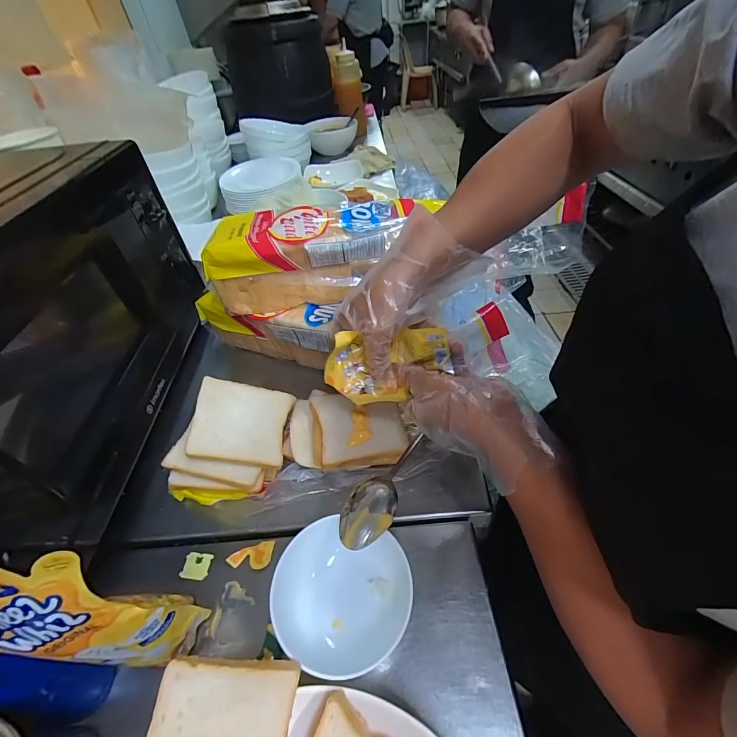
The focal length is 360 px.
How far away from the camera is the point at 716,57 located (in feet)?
0.64

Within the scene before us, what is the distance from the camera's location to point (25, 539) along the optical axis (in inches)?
14.35

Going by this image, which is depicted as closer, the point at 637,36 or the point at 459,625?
the point at 459,625

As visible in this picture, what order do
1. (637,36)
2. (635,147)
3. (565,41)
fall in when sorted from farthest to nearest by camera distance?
(637,36)
(565,41)
(635,147)

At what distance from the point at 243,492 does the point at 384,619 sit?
174mm

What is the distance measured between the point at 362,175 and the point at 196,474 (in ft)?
2.91

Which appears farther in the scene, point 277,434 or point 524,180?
point 277,434

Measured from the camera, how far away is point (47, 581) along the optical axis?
0.639ft

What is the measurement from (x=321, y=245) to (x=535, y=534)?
34.4 cm

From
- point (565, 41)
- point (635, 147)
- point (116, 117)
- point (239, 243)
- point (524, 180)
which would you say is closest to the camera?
point (635, 147)

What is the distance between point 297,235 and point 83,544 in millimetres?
388

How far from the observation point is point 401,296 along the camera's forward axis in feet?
1.11

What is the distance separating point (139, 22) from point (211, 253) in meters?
1.09

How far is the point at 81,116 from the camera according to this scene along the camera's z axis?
56.8 centimetres

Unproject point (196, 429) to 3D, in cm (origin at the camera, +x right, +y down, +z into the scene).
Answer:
(-17.1, 6.1, 36.0)

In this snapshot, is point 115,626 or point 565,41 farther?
point 565,41

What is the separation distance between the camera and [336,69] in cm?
113.3

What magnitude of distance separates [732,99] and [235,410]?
429 mm

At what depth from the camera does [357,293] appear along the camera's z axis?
353 millimetres

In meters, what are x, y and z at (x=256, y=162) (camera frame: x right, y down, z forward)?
(-0.285, -0.522, 0.917)

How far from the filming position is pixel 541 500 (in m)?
0.26

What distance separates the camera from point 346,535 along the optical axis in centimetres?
29.6

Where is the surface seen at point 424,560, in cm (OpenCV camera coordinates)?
(5.0, 17.4, 32.7)
